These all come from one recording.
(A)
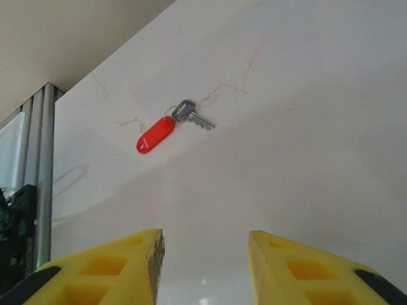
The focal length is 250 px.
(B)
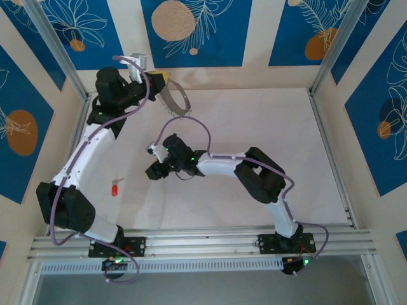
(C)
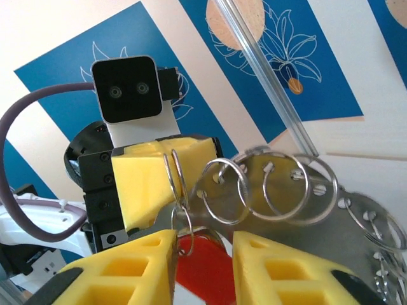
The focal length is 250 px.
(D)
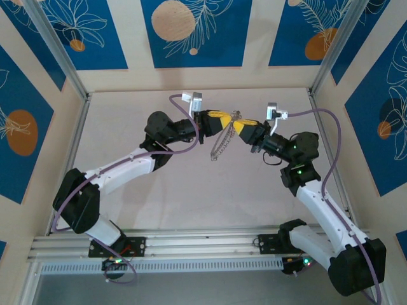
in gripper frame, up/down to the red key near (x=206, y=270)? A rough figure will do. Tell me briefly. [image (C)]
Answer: 8 millimeters down relative to the gripper axis.
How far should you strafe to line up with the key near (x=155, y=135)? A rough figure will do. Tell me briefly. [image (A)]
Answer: About 48 millimeters to the left, I think.
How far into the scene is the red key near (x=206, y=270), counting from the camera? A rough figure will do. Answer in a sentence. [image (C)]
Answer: It's 91 millimeters away.
